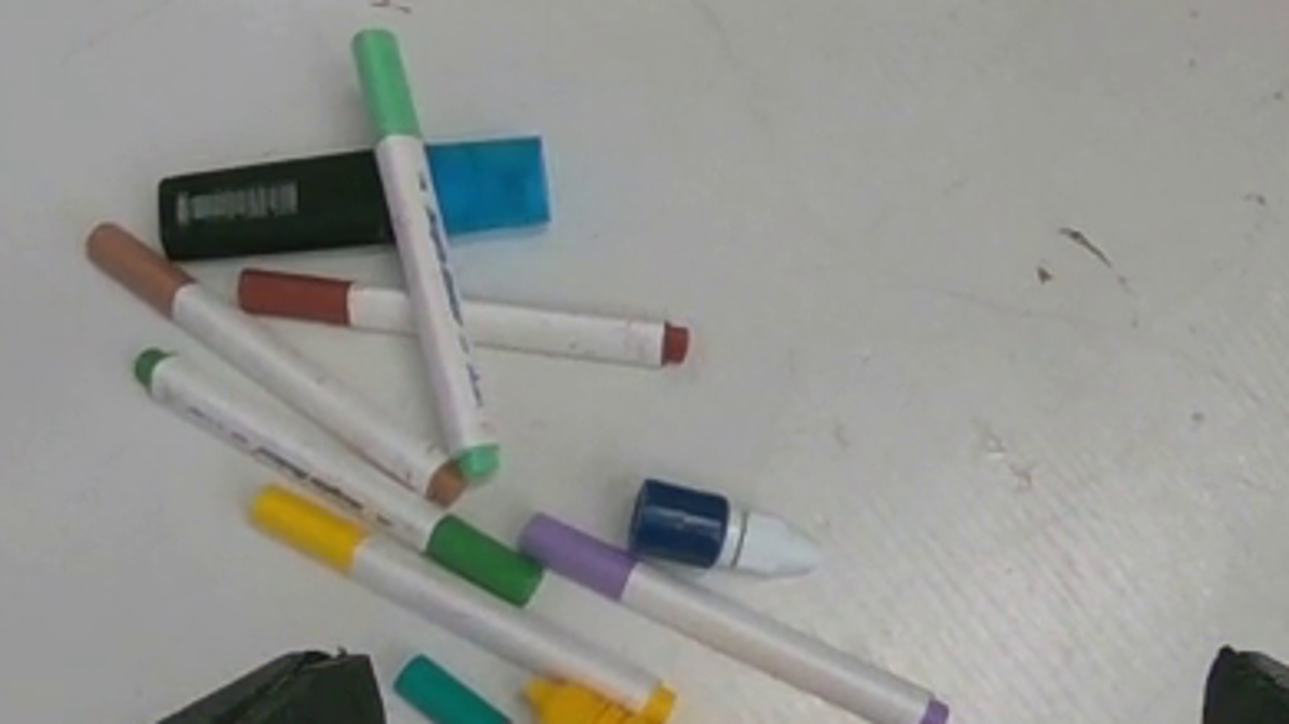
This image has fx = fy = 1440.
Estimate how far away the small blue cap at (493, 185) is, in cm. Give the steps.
Real size ≈ 3.0 cm
Edge pixels: (436, 189), (548, 183)
Apparent size = √((548 - 436)² + (189 - 183)²) = 112 px
Depth = focal length × real size / apparent size = 1440 × 3.0 / 112 = 38.6 cm
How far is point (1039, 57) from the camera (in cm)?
43.1
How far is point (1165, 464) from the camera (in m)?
0.41
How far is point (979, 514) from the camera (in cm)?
40.0
